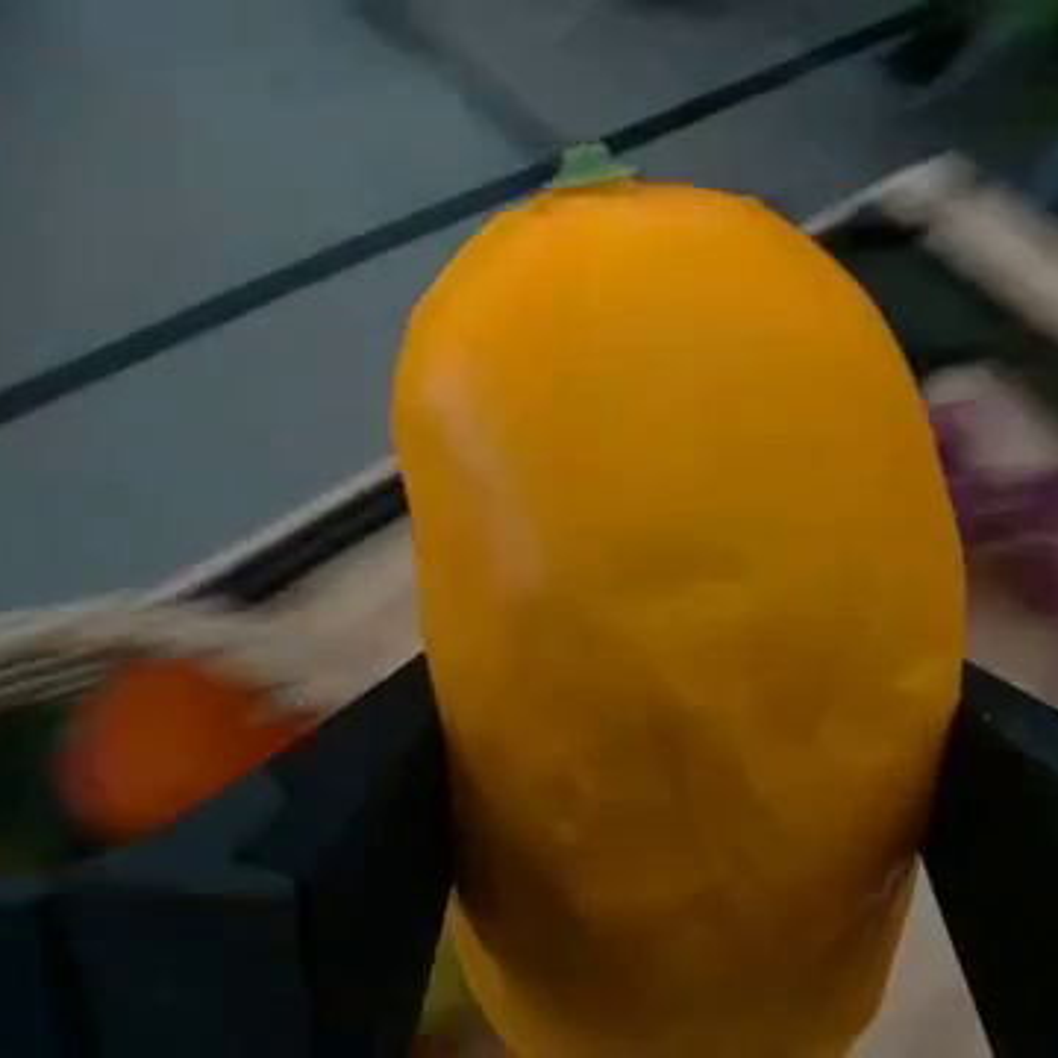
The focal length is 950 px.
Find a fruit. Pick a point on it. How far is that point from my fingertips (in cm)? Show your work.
Where the fingertips would meet: pixel (693, 704), depth ≈ 11.0 cm
Fruit: pixel (695, 568), depth ≈ 7.3 cm
Forward = object depth - fingertip depth = 7.3 - 11.0 = -3.7 cm
Right of the fingertips ≈ -0.3 cm
Down from the fingertips ≈ -1.7 cm
Total distance = √(forward² + right² + down²) = √((-3.7)² + (-0.3)² + (-1.7)²) = 4.1 cm
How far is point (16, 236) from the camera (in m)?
1.776
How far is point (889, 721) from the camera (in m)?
0.081
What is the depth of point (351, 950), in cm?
6.6
